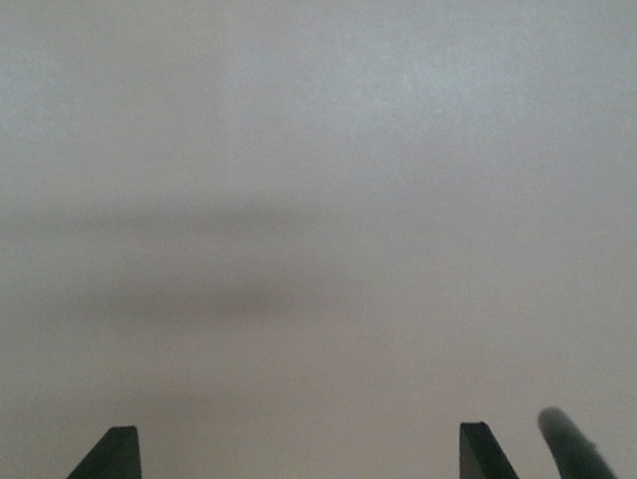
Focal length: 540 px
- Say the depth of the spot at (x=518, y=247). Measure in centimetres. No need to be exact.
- 62 cm or so.
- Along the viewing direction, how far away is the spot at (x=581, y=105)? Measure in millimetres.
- Somewhere near 593 mm.
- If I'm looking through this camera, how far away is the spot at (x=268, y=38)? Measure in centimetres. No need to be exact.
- 58 cm, roughly.
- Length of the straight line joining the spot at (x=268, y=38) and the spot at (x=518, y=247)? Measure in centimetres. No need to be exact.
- Estimated: 37 cm.
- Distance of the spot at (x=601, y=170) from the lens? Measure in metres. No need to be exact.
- Somewhere near 0.61 m.
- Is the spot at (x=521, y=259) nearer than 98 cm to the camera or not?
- Yes.
